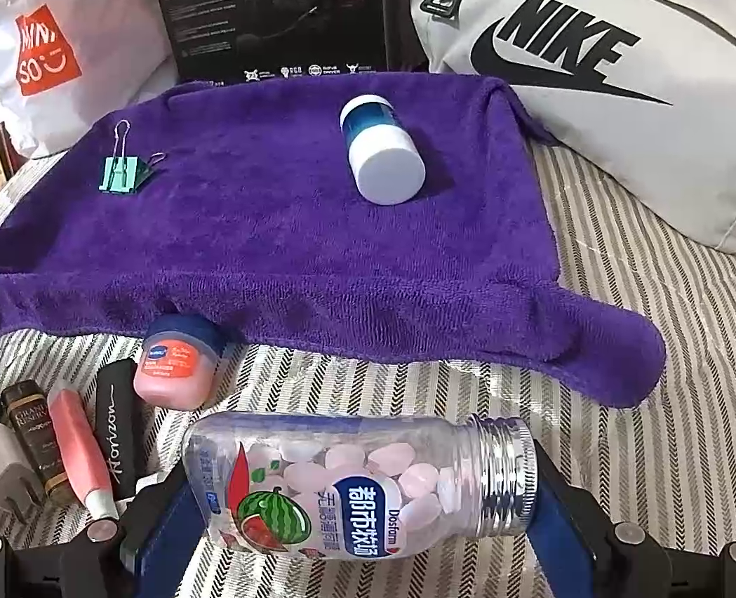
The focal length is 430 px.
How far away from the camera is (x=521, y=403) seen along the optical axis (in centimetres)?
14.9

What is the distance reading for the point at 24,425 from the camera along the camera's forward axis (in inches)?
5.60

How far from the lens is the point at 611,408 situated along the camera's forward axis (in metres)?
0.14

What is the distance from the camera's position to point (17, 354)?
18.8 centimetres

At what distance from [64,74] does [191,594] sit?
0.41m

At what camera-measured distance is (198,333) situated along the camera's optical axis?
0.16 metres

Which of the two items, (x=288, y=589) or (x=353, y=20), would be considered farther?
(x=353, y=20)

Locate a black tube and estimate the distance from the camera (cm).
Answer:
(118,428), 14.4 cm

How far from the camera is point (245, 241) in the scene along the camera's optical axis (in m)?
0.21

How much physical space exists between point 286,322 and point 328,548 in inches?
3.47

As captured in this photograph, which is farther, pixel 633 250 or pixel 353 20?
pixel 353 20

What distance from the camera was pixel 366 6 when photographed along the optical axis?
11.64 inches

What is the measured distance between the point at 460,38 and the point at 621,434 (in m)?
0.28

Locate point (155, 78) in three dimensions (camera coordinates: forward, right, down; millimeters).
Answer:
(357, -212, -225)

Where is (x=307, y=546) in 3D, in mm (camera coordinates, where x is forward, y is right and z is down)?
(90, -14, 59)

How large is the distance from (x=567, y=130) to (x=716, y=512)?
0.735 feet

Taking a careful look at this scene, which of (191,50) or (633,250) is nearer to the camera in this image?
(633,250)

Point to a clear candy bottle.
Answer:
(357, 486)

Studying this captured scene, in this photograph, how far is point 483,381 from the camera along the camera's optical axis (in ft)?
0.51
